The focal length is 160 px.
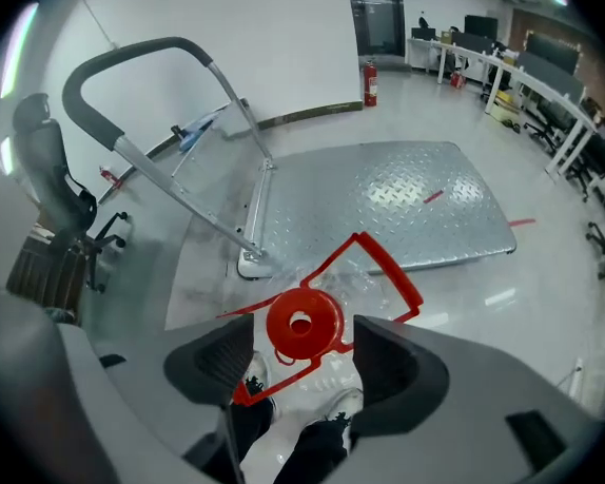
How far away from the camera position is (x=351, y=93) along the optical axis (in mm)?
1063

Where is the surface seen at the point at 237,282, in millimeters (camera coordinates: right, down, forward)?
(-290, 180, 680)

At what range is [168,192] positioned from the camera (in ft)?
0.785

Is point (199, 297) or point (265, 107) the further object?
point (265, 107)

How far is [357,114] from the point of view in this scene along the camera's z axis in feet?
3.809

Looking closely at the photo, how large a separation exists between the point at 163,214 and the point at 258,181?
1.680ft

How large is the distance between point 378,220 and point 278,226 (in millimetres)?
351

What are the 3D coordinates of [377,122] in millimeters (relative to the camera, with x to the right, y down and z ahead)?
(614, -974, 1043)

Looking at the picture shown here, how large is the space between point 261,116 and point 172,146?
1.044 metres

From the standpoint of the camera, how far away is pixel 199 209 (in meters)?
0.306

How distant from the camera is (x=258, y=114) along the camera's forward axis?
4.003ft

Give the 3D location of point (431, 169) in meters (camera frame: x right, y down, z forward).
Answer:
(0.536, -0.300, 0.516)

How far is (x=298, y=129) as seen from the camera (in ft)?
4.006

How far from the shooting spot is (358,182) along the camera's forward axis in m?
0.571

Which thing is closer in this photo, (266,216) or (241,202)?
(266,216)

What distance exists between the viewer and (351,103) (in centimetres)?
114.4

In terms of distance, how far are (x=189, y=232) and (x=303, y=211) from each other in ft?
1.504

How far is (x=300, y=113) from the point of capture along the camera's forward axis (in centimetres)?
123.4

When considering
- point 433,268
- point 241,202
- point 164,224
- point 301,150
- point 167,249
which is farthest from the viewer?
point 301,150

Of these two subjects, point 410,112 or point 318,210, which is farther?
point 410,112

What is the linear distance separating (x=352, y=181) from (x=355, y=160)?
132mm

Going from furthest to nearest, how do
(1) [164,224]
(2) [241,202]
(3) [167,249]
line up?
(2) [241,202]
(1) [164,224]
(3) [167,249]

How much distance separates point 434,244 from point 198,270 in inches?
33.94
